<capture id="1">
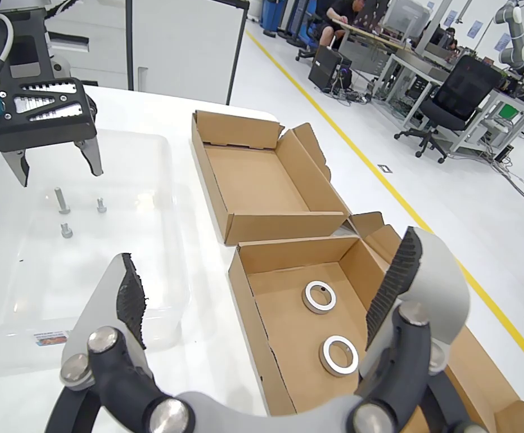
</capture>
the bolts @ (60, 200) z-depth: 393 millimetres
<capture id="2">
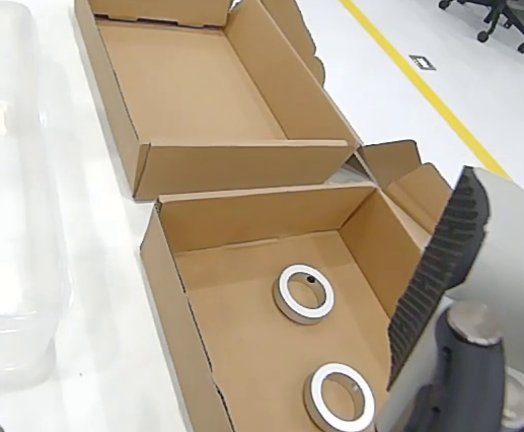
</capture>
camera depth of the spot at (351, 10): 2703 millimetres
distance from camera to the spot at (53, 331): 304 millimetres
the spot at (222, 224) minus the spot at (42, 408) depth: 100 millimetres
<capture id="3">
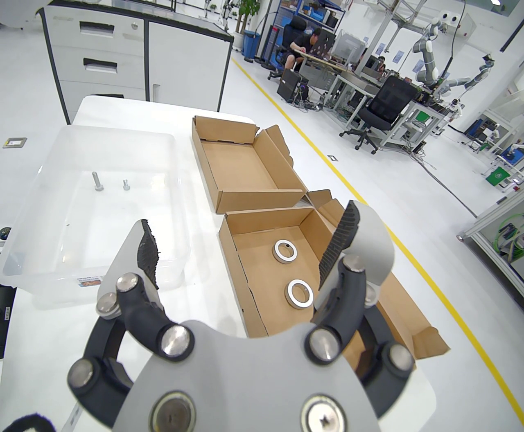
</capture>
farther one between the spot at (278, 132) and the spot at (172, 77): the spot at (172, 77)
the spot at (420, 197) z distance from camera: 2532 millimetres
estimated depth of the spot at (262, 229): 434 millimetres
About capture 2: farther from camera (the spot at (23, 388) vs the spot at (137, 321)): the spot at (137, 321)
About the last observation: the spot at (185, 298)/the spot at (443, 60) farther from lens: the spot at (443, 60)
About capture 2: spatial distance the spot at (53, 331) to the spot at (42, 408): 47 millimetres
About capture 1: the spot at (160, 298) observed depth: 342 millimetres
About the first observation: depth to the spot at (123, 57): 941 millimetres
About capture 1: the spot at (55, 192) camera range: 418 millimetres
